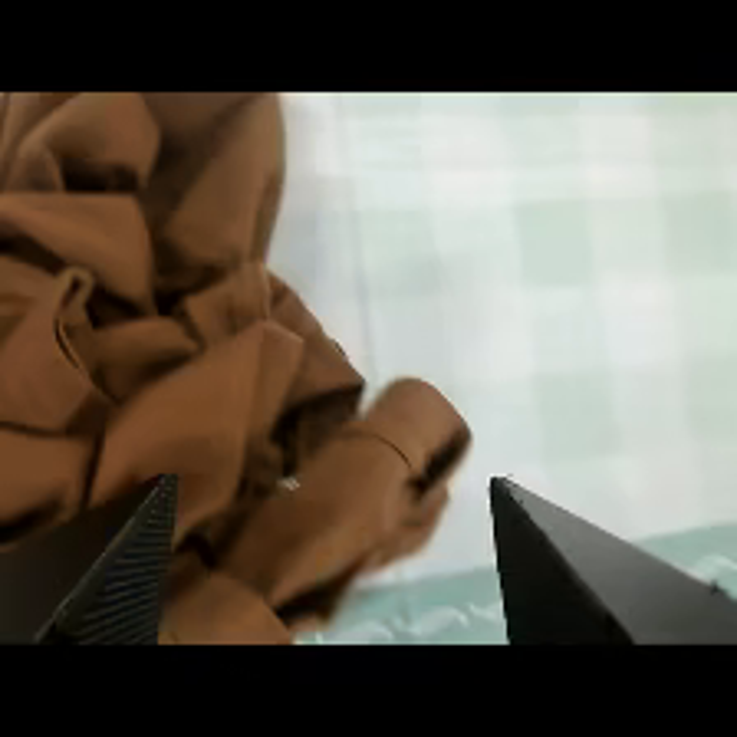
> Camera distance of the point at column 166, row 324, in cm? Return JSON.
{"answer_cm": 27}
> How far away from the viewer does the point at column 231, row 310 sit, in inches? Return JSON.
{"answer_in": 11}
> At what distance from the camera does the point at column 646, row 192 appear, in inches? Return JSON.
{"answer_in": 15}
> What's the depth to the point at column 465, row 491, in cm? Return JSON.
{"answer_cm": 35}
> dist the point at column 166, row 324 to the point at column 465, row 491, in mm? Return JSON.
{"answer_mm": 152}
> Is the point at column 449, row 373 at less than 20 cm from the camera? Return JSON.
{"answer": false}
